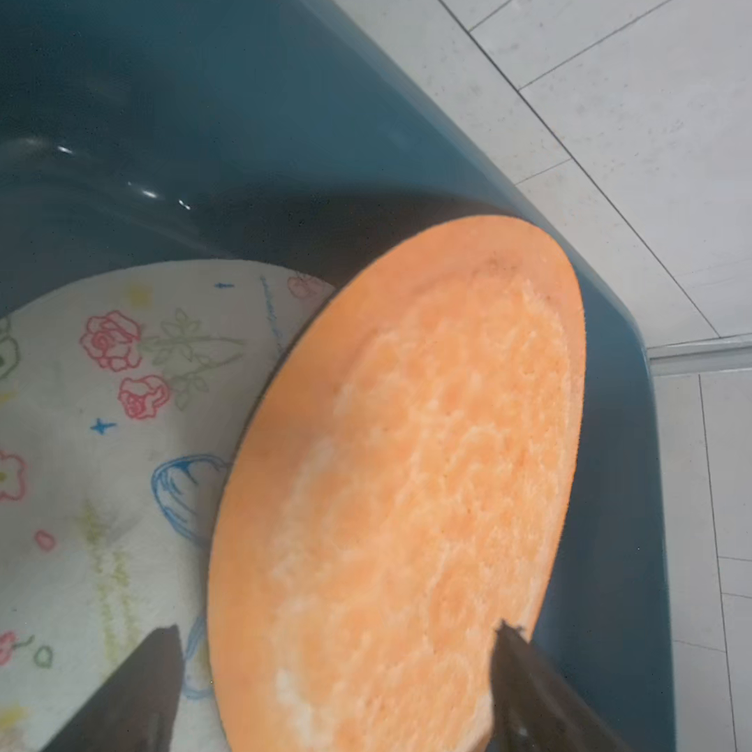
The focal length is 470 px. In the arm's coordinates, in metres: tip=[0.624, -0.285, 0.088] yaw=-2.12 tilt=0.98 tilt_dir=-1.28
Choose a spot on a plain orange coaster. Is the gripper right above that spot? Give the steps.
Plain orange coaster: at (396, 501)
Where the gripper would land: (261, 605)
Error right in the image ≈ 0.041 m
Error up in the image ≈ 0.021 m
Image right, in the arm's axes = (cos(yaw), sin(yaw)) = (cos(-2.12), sin(-2.12)) = (-0.522, -0.853)
Image up, in the arm's axes = (-sin(yaw), cos(yaw)) = (0.853, -0.522)
Move = error right × image right + error up × image up = 0.041 × (-0.522, -0.853) + 0.021 × (0.853, -0.522) = (-0.003, -0.046) m
New position = tip + move = (0.624, -0.285) + (-0.003, -0.046) = (0.621, -0.331) m
Distance to move = √((-0.003)² + (-0.046)²) = 0.046 m
Lined up (within 0.02 m)? 0.046 ≥ 0.02, so no
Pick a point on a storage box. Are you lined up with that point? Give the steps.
Storage box: at (119, 80)
Where the gripper would land: (261, 605)
Error right in the image ≈ -0.043 m
Error up in the image ≈ 0.114 m
Image right, in the arm's axes = (cos(yaw), sin(yaw)) = (cos(-2.12), sin(-2.12)) = (-0.522, -0.853)
Image up, in the arm's axes = (-sin(yaw), cos(yaw)) = (0.853, -0.522)
Move = error right × image right + error up × image up = -0.043 × (-0.522, -0.853) + 0.114 × (0.853, -0.522) = (0.120, -0.023) m
New position = tip + move = (0.624, -0.285) + (0.120, -0.023) = (0.744, -0.308) m
Distance to move = √(0.120² + (-0.023)²) = 0.122 m
Lined up (within 0.02 m)? 0.122 ≥ 0.02, so no
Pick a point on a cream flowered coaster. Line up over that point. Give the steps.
Cream flowered coaster: at (12, 478)
Where the gripper would land: (261, 605)
Error right in the image ≈ -0.048 m
Error up in the image ≈ 0.029 m
Image right, in the arm's axes = (cos(yaw), sin(yaw)) = (cos(-2.12), sin(-2.12)) = (-0.522, -0.853)
Image up, in the arm's axes = (-sin(yaw), cos(yaw)) = (0.853, -0.522)
Move = error right × image right + error up × image up = -0.048 × (-0.522, -0.853) + 0.029 × (0.853, -0.522) = (0.050, 0.026) m
New position = tip + move = (0.624, -0.285) + (0.050, 0.026) = (0.674, -0.259) m
Distance to move = √(0.050² + 0.026²) = 0.056 m
Already lined up (within 0.02 m)? 0.056 ≥ 0.02, so no
